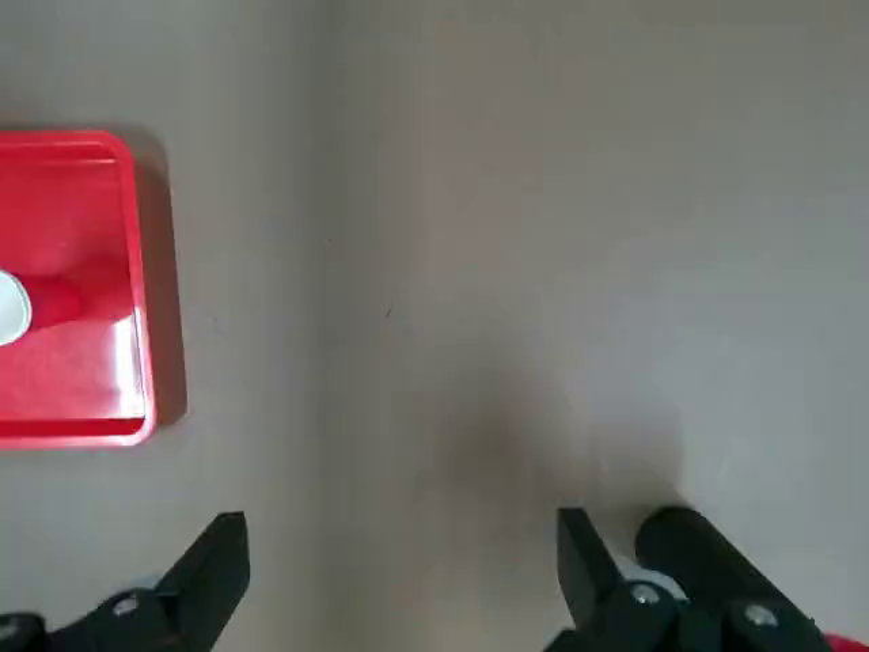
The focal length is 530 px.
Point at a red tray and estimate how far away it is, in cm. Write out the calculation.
Location: (76, 383)
Edges: (78, 132), (78, 446)
Size in pixels = 446 − 132 = 314 px
Physical size ≈ 33.2 cm
Distance from the camera = focal length × physical size ÷ size in pixels = 530 × 33.2 ÷ 314 = 56.0 cm
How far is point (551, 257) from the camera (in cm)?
56.5
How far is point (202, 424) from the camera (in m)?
0.595
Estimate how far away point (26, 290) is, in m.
0.486
